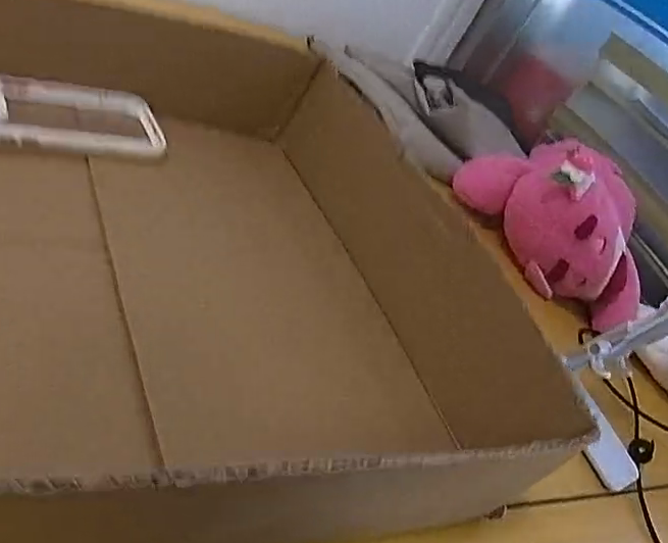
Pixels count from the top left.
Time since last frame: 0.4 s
Operator: If I'm looking through this camera, how far away is the pink plush toy at column 565, row 217? Answer in centimetres.
Robot: Approximately 54 centimetres
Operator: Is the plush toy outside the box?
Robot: Yes, the plush toy is outside the box.
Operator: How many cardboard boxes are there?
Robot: Just one
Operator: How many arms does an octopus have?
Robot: Eight arms
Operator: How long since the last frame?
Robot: It has been 0.4 s since the last frame.
Operator: how far away is pixel column 27, row 516 from the camera in this shot
Answer in centimetres.
Robot: Approximately 11 centimetres
Operator: Give me the direct distance from the pink plush toy at column 565, row 217 to pixel column 574, row 124. Answer in centimetres.
Robot: Approximately 48 centimetres
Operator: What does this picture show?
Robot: An open cardboard box with a white frame-like object in it sits on a wooden surface, with a pink plush toy, grey fabric and a black cable nearby.
